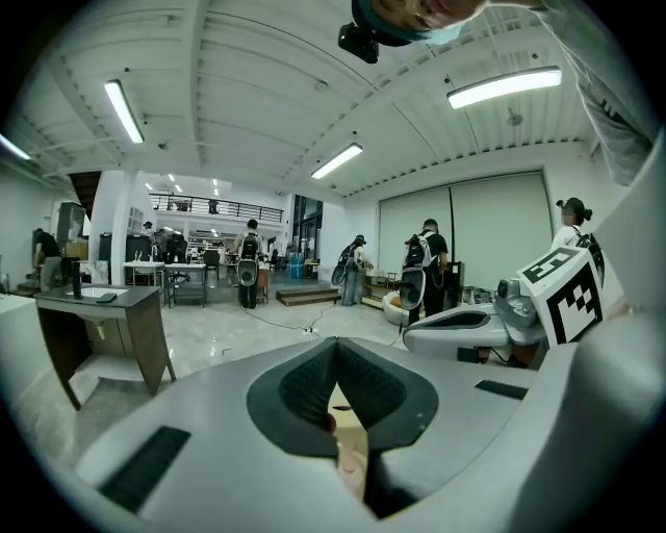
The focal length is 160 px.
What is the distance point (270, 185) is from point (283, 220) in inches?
88.75

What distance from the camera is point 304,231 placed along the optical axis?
219.86 inches

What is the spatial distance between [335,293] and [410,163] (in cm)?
335.2

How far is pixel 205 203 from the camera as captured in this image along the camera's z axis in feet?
15.09

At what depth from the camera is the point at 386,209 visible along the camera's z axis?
11.996 feet

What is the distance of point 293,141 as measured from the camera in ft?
7.02

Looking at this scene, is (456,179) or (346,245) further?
(346,245)

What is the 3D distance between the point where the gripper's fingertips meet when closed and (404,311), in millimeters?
2498

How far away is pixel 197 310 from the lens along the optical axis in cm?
216.7

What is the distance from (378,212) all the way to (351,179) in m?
1.06

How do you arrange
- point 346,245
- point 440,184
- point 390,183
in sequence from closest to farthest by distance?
point 440,184 → point 390,183 → point 346,245

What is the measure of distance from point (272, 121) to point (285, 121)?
19.7cm

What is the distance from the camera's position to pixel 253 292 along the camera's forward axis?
9.026 ft

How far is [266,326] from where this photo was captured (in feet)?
6.78

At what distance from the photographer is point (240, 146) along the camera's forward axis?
6.988 ft

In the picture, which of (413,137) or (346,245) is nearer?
(413,137)

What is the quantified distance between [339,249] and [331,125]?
3.34m

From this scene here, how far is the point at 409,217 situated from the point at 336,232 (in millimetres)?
2307

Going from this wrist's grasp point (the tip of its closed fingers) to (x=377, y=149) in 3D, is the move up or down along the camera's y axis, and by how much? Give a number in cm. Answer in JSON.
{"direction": "up", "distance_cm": 197.1}

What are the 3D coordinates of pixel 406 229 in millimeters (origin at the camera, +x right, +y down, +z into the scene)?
(1650, -729, 3250)

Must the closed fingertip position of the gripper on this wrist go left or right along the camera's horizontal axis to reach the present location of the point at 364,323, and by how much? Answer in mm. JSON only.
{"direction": "right", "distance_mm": 523}

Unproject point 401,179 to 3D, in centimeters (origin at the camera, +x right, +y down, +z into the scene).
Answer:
(150.8, -181.1, 302.7)

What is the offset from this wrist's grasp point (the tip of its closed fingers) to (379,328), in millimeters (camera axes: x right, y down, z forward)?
(712, 960, 2121)

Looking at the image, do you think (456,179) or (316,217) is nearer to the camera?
(456,179)

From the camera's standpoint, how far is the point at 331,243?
16.633ft

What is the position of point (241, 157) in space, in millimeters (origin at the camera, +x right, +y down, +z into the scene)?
(-1755, -2040, 2464)

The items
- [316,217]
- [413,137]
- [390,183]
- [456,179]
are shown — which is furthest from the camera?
[316,217]
